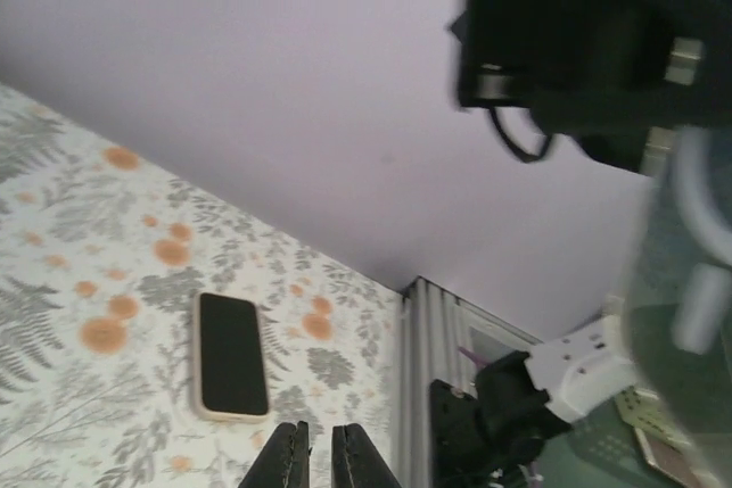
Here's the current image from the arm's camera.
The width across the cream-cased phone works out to 7.2 centimeters.
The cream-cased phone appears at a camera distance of 46.6 centimeters.
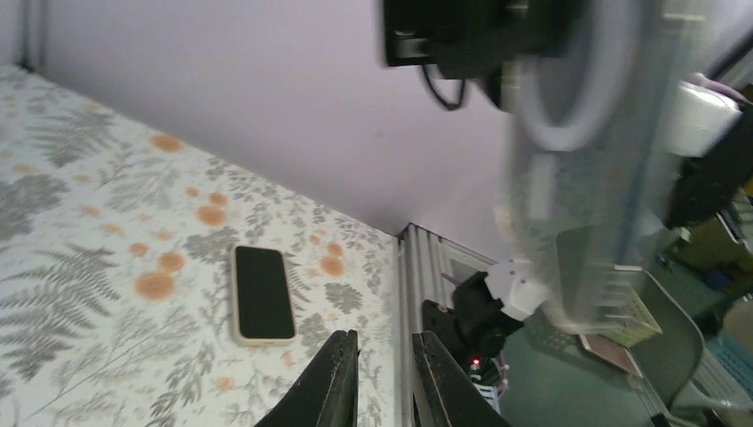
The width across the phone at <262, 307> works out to 7.2 centimeters.
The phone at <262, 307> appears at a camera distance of 47.6 centimeters.
